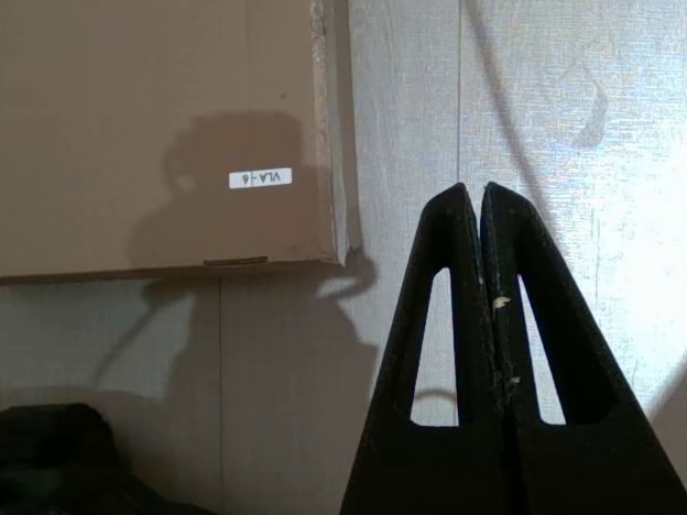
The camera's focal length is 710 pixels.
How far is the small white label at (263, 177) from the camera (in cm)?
49.5
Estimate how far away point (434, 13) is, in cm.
66.2
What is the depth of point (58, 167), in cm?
49.0
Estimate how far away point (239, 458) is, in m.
0.648
